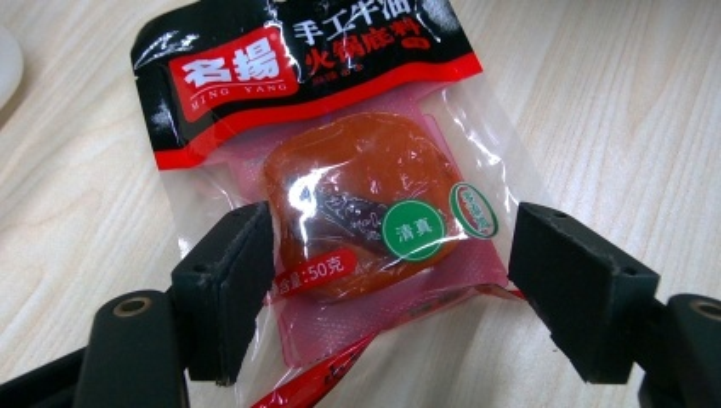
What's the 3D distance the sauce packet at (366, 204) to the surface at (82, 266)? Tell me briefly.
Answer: Roughly 3.9 in.
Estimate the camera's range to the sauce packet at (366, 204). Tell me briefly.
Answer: 4.0 in.
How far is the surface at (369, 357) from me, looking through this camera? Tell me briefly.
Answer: Somewhere near 4.5 in.
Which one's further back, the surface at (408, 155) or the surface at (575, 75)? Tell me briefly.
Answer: Probably the surface at (575, 75).
